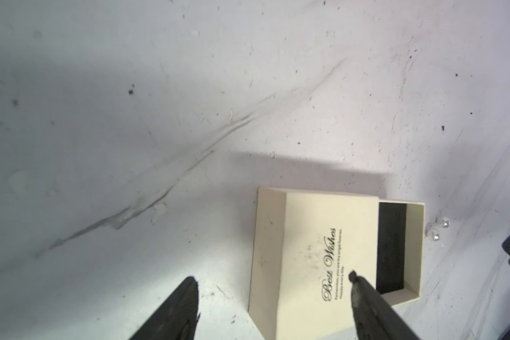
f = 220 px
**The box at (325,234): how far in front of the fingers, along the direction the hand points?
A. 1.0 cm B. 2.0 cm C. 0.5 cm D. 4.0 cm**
D

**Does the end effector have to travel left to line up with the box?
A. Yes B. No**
B

